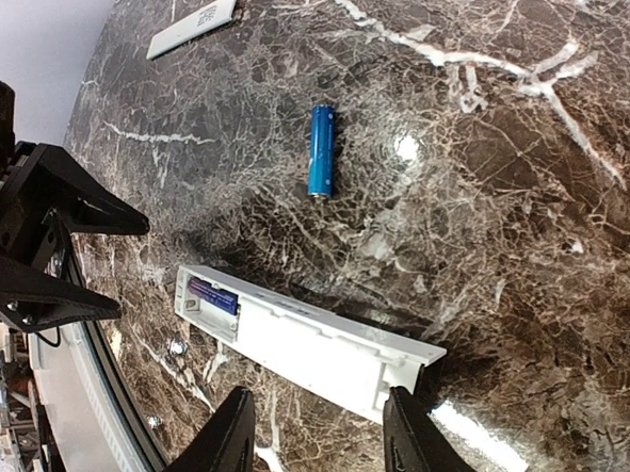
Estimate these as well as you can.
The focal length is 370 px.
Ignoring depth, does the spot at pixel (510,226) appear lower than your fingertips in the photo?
No.
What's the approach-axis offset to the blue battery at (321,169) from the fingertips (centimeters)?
The blue battery at (321,169) is 9.0 centimeters ahead.
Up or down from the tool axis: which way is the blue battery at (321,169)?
Go up.
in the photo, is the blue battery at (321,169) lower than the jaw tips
No.
